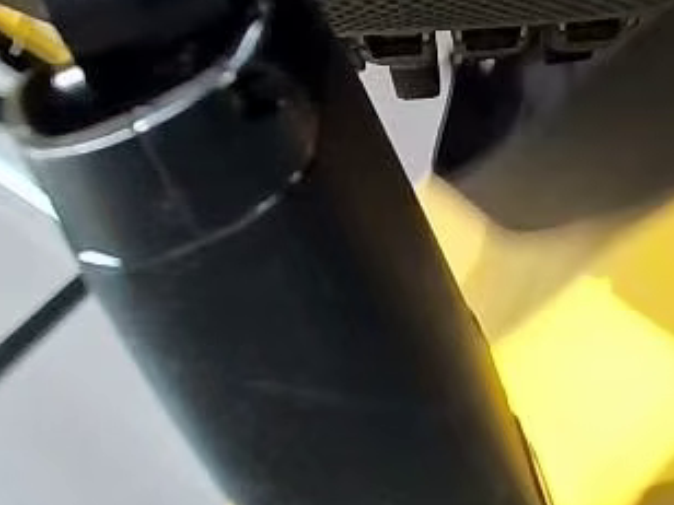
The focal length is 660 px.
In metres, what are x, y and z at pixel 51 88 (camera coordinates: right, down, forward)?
(-0.026, -0.015, 0.062)

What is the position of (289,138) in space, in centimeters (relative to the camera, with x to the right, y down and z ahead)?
(-0.4, -1.0, 6.0)

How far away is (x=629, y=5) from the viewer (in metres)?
0.069

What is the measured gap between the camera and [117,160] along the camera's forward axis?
59 millimetres

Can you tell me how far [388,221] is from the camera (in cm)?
6.6

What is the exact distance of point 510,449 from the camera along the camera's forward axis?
0.254 ft

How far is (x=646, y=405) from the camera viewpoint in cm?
12.5

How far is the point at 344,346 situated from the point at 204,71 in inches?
1.16

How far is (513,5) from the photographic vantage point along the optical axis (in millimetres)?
69

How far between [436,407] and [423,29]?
0.154ft

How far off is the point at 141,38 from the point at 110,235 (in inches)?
0.70

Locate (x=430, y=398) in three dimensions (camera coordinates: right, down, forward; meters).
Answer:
(0.010, 0.015, 0.070)

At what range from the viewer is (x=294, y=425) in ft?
0.233

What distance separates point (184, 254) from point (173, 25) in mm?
20

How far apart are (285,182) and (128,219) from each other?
0.014 m

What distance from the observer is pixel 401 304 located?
0.220 feet

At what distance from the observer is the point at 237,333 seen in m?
0.066
